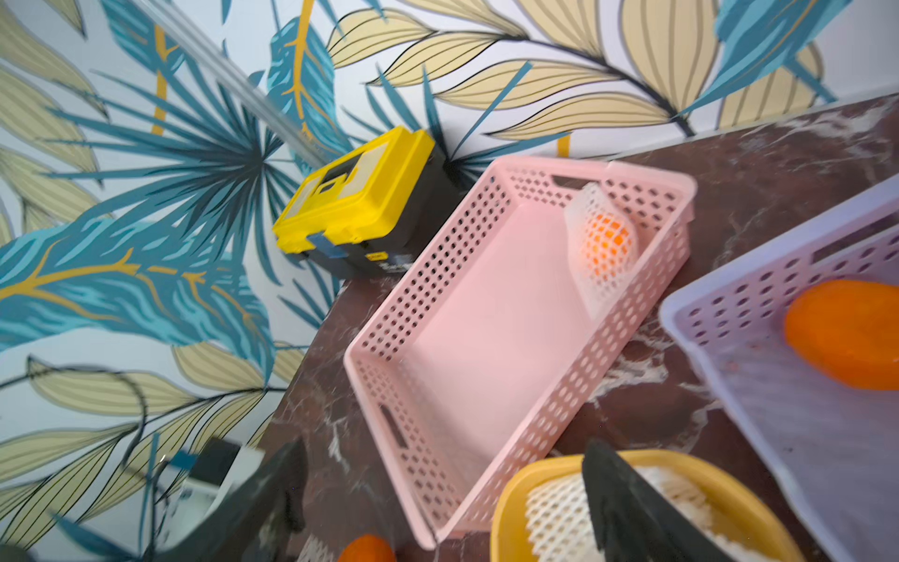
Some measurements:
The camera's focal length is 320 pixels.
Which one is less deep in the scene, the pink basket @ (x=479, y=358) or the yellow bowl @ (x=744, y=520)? the yellow bowl
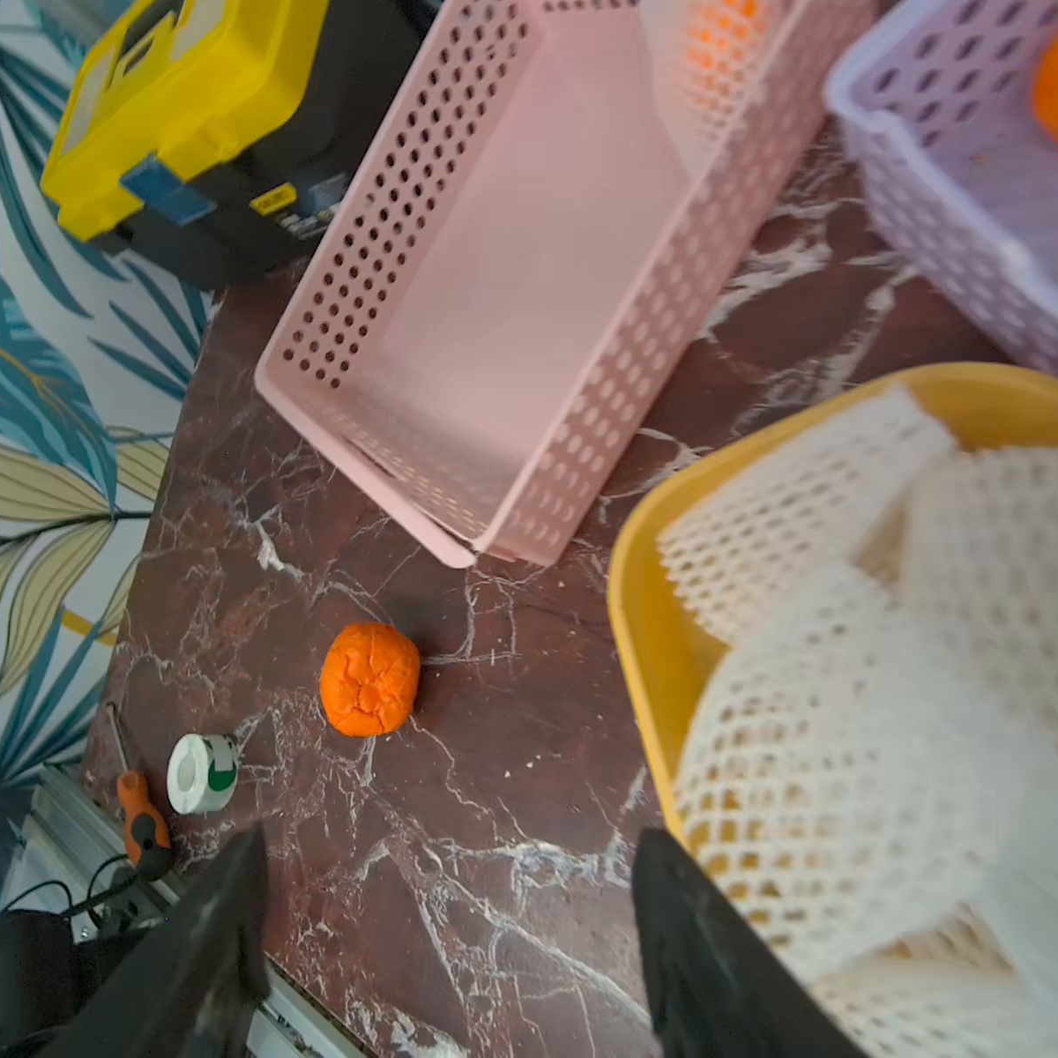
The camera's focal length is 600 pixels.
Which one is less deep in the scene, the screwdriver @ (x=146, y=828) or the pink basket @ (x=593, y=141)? the pink basket
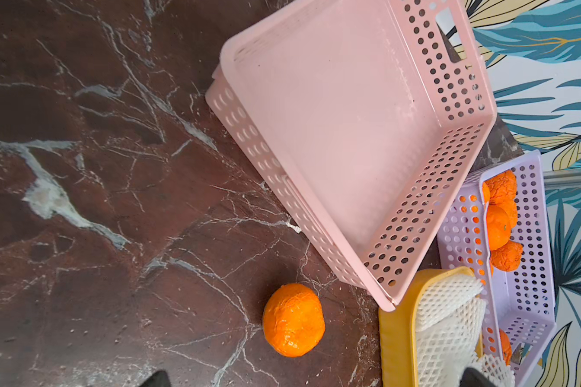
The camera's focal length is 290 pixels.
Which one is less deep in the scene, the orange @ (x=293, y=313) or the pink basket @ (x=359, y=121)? the orange
